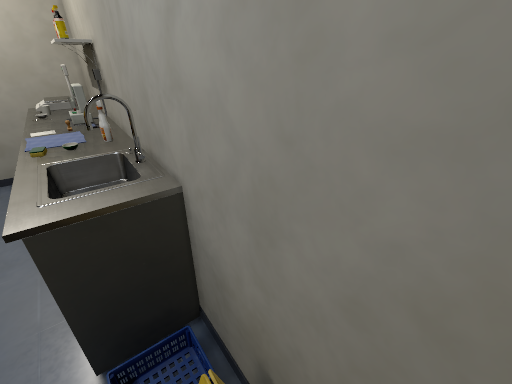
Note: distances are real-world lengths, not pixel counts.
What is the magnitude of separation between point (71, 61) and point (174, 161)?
9.779 feet

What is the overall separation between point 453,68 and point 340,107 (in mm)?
147

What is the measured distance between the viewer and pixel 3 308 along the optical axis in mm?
1635

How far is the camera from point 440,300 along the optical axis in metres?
0.356

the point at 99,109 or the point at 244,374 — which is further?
the point at 99,109

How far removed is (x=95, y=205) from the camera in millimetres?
1011

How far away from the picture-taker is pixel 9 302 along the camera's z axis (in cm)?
167.4

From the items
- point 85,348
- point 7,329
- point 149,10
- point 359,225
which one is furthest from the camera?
point 7,329

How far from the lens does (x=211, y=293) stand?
1.282 metres

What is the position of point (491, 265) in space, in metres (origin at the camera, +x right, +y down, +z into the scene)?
(0.273, 0.085, 0.296)

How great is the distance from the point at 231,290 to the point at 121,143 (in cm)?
126.4

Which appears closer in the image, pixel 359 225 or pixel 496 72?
pixel 496 72

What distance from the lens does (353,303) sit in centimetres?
49.5

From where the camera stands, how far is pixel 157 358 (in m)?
1.372

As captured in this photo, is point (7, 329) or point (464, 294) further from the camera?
point (7, 329)

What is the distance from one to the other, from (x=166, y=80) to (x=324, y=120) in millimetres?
756

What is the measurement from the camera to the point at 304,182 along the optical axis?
1.673 feet

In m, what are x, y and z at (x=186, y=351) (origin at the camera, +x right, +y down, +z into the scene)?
(-0.379, 0.869, 1.393)

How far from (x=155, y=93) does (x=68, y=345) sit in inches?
57.50

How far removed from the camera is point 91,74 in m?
2.557

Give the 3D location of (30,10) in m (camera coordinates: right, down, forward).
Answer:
(-2.376, -1.913, 2.695)

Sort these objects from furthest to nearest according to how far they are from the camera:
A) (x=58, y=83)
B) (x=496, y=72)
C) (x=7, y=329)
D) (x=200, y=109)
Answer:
(x=58, y=83) > (x=7, y=329) > (x=200, y=109) > (x=496, y=72)

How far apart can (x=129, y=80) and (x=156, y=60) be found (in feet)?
1.751
